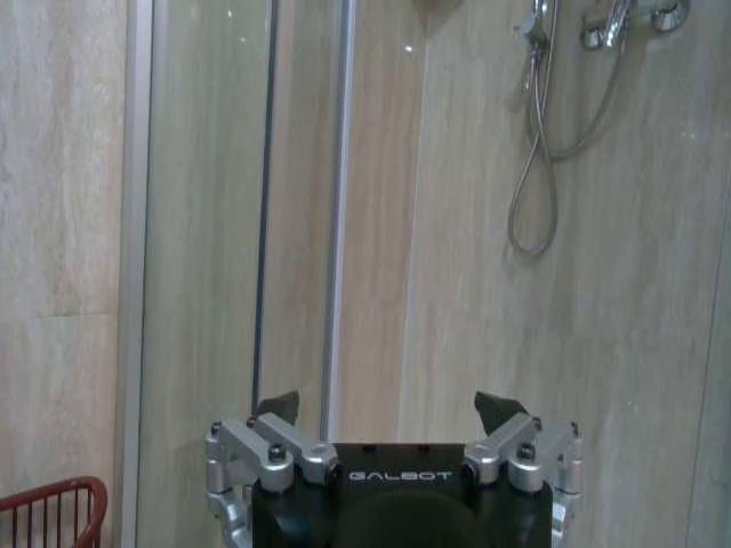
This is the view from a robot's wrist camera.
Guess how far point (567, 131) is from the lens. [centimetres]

The camera is 94.6 centimetres from point (567, 131).

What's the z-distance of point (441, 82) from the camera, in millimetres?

About 1179 millimetres from the camera.

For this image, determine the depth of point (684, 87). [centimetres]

Maybe 79.9 centimetres.

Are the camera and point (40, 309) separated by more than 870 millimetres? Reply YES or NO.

NO.

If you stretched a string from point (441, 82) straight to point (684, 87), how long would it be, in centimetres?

Roughly 61.0 centimetres.

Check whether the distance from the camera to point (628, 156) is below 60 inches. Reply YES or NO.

YES.

